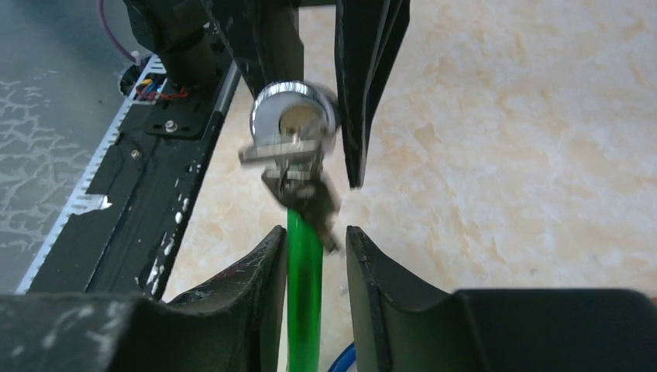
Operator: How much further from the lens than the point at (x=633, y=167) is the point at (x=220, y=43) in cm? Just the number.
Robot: 10.2
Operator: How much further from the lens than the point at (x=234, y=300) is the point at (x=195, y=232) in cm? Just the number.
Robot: 26.6
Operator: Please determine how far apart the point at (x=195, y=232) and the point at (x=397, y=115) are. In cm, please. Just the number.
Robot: 26.4
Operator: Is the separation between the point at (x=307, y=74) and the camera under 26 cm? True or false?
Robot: false
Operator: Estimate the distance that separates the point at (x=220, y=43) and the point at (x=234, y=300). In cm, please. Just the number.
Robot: 47.0
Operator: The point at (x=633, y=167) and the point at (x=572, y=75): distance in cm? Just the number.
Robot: 14.6
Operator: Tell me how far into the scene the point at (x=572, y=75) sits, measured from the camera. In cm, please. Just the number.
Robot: 43.4
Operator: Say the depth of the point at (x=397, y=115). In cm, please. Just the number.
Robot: 40.6
